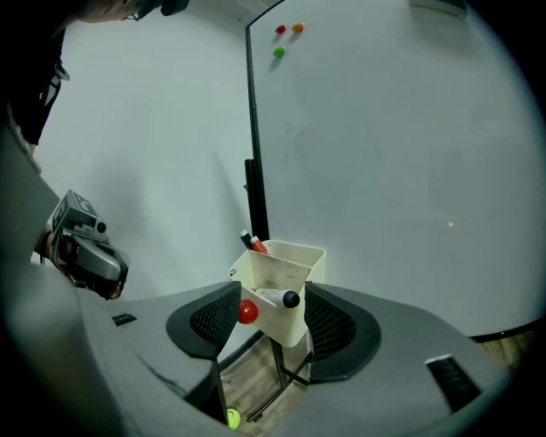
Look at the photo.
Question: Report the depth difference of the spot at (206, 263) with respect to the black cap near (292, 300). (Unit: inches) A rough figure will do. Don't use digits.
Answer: nineteen inches

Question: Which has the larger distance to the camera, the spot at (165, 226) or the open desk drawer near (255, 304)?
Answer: not in the image

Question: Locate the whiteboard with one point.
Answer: (384, 153)

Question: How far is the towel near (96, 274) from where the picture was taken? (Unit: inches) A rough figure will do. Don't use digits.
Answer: towel not found

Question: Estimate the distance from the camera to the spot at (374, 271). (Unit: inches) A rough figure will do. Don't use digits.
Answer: five inches

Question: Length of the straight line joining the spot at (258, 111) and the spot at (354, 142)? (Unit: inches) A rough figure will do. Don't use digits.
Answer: eight inches

